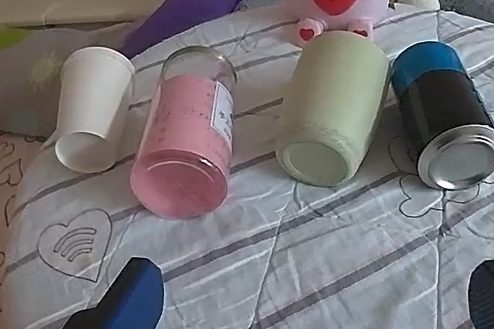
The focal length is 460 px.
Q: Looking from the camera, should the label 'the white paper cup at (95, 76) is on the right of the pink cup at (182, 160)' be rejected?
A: Yes.
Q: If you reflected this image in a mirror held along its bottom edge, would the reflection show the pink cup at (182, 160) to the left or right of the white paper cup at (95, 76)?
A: Right.
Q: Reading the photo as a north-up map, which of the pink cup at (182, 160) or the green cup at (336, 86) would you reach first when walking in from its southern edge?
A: The pink cup.
